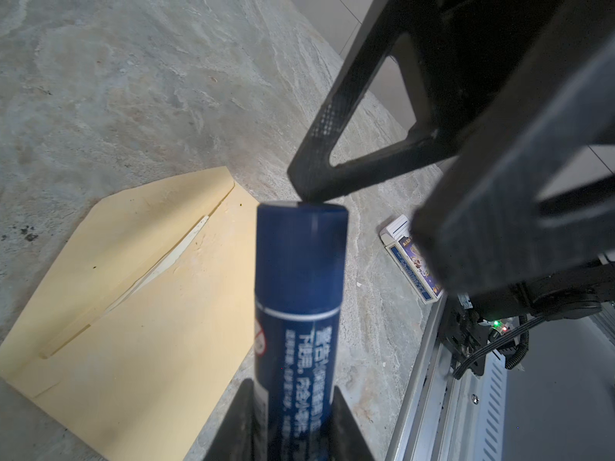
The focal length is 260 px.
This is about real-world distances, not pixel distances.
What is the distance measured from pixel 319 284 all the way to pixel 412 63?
86mm

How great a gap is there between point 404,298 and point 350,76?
30.6 cm

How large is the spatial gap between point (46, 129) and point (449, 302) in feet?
1.582

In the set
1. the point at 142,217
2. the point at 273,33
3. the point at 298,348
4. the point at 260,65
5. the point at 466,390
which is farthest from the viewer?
the point at 273,33

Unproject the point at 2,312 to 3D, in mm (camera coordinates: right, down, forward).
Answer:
(-189, 47, 140)

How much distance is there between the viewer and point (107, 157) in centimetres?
21.8

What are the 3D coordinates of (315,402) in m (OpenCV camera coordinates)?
(0.002, 0.043, 0.068)

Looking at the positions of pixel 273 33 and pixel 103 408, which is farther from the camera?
pixel 273 33

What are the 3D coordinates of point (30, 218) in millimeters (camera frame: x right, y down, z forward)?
(-200, -8, 168)

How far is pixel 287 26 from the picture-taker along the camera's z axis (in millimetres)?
509

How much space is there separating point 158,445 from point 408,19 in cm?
24.0

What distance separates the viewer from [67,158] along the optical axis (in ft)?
0.654

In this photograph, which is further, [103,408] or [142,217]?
[142,217]

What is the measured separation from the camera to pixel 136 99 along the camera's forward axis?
0.261 m

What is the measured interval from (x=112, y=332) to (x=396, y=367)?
274 millimetres

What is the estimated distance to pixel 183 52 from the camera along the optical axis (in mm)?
329

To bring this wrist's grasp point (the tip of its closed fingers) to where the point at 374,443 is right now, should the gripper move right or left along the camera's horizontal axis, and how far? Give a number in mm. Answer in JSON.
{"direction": "right", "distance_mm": 71}

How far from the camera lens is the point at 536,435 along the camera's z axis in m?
0.354

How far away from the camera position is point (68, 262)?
0.553ft

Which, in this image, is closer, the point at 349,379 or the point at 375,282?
the point at 349,379

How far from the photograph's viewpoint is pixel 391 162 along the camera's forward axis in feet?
0.347

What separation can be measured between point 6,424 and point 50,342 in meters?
0.042

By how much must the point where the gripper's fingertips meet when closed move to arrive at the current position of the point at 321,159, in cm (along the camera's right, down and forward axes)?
(1.4, -7.9, 0.2)

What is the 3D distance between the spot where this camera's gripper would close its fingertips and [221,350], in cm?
12.5

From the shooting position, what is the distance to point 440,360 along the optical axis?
325mm

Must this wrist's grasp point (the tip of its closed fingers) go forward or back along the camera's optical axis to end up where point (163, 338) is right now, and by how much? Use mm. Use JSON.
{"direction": "forward", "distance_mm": 87}

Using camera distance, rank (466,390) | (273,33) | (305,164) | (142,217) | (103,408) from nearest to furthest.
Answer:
(305,164), (103,408), (142,217), (466,390), (273,33)
